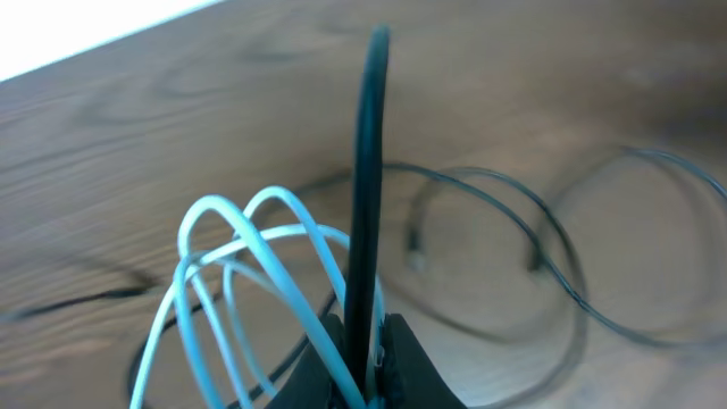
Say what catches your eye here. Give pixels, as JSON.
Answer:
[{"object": "short white cable", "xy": [214, 202]}]

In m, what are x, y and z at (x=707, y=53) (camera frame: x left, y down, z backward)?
(-0.341, -0.151, -0.367)

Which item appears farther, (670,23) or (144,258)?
(670,23)

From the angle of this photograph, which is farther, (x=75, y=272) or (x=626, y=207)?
(x=75, y=272)

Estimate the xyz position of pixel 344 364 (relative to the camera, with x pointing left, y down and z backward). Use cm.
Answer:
(0.4, 3.0, -6.9)

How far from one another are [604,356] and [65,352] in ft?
1.503

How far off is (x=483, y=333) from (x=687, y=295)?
0.170 metres

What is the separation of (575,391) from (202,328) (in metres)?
0.310

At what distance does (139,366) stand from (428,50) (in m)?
0.411

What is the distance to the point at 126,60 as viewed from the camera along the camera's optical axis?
42.3cm

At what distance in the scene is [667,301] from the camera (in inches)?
11.75

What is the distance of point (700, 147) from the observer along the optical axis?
1.106ft

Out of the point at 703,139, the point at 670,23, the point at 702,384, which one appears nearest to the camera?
the point at 702,384

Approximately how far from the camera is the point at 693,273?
304mm

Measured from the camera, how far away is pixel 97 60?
0.426 m

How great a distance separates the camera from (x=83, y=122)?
15.79 inches

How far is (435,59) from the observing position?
39.0cm

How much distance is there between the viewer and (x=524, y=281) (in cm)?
31.2
